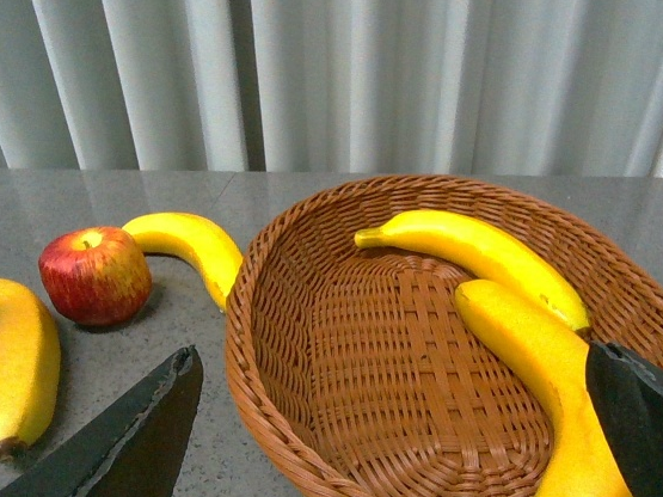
Query: Locate a wicker basket and estimate the distance from the camera (centimetres).
Result: column 317, row 351, 31.8 cm
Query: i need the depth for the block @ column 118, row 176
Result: I'd need a view that shows the block, and this one doesn't.
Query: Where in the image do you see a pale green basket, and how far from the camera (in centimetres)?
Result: There isn't a pale green basket in this view.
